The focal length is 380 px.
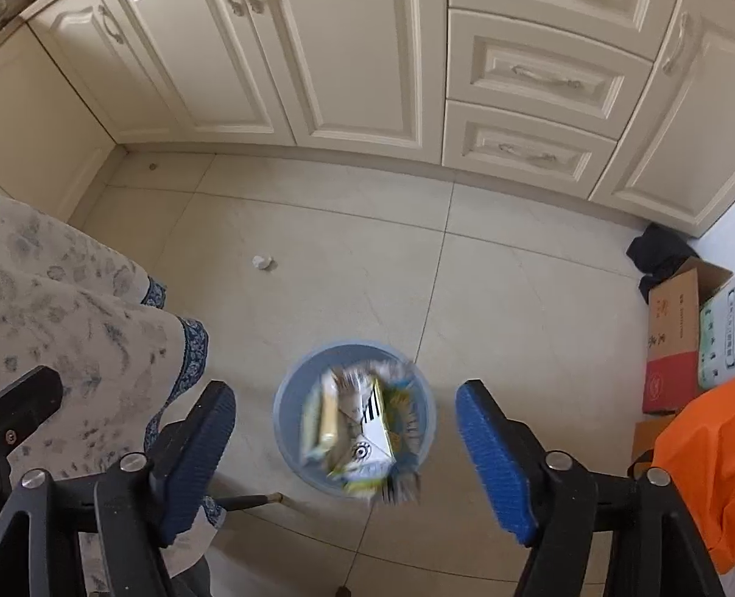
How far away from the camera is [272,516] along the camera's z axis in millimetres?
703

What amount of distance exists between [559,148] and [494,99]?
0.647ft

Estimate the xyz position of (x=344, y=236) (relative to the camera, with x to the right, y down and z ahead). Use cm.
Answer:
(-5.8, -15.9, 95.1)

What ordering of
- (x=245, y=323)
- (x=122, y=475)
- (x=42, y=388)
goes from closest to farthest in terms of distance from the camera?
(x=122, y=475), (x=42, y=388), (x=245, y=323)

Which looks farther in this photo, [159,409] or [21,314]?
[159,409]

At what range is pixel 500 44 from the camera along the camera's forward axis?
1.771 ft

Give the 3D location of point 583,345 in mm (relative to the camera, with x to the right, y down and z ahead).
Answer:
(518, 115, 788)

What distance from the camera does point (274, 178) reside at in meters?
1.05

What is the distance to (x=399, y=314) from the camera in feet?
2.83

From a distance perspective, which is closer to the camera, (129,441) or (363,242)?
(129,441)

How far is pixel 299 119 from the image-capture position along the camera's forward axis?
872mm

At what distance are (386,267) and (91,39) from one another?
3.501ft

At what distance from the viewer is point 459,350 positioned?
81.6 cm

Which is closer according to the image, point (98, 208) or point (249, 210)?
point (249, 210)

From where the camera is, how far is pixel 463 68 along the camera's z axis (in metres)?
0.62

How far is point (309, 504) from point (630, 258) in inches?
40.14

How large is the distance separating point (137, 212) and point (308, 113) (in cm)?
69.0

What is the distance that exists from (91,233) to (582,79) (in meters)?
1.51

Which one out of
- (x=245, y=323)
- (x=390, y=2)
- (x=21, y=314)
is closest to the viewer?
(x=21, y=314)

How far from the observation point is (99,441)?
249mm

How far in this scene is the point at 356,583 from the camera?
635mm

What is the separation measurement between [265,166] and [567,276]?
0.91m

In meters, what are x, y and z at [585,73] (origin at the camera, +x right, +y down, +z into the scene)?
(0.418, -0.413, 0.523)
